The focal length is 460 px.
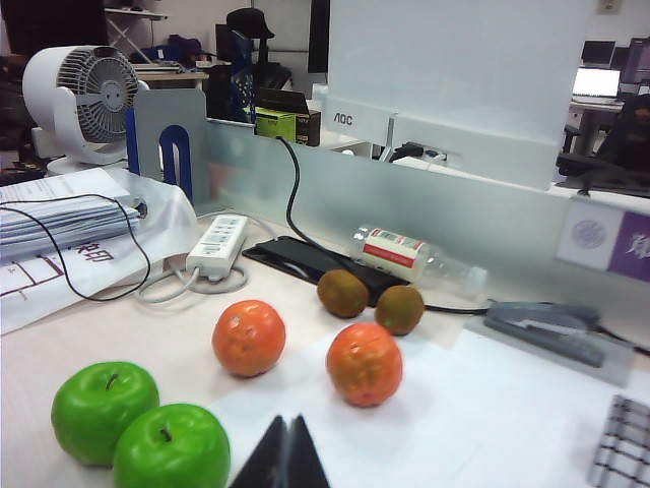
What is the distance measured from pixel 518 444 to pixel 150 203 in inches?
25.67

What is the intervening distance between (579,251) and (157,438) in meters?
0.52

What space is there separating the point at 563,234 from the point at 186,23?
470.9 centimetres

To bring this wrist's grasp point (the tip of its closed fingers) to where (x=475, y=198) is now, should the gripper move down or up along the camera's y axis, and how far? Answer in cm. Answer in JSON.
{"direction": "up", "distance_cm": 9.9}

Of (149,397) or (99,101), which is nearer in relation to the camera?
(149,397)

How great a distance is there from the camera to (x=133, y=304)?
0.61 metres

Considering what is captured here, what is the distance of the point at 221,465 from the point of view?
32.3 cm

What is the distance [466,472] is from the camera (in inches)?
15.26

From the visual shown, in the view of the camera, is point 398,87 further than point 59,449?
Yes

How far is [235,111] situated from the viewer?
1.05 meters

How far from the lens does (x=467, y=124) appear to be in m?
0.78

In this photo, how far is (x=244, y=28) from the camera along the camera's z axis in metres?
2.21

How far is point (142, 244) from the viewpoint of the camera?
2.251ft

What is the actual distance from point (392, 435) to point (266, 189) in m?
0.58

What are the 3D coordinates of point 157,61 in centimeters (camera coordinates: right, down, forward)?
(-156.9, -164.1, 421.3)

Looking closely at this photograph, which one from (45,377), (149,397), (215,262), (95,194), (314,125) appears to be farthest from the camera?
(314,125)

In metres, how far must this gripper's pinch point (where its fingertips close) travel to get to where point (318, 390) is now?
0.39

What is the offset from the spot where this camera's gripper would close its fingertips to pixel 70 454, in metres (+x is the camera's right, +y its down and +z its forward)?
(-0.194, 0.128, 0.265)

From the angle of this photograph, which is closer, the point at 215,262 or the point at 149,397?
the point at 149,397

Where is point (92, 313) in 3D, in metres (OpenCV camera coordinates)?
(-0.298, 0.089, 0.582)

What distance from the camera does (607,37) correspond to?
16.042 feet

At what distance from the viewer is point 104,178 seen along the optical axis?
0.83 meters

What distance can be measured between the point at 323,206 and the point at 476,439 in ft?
1.62

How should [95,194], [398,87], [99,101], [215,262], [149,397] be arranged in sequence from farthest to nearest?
[99,101] > [398,87] > [95,194] > [215,262] > [149,397]

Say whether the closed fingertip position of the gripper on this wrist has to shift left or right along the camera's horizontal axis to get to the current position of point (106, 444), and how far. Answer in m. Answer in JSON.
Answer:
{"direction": "left", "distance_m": 0.160}

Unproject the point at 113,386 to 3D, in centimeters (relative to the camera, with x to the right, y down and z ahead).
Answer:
(-17.4, 11.5, 37.1)

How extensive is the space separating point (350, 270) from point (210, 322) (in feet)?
0.73
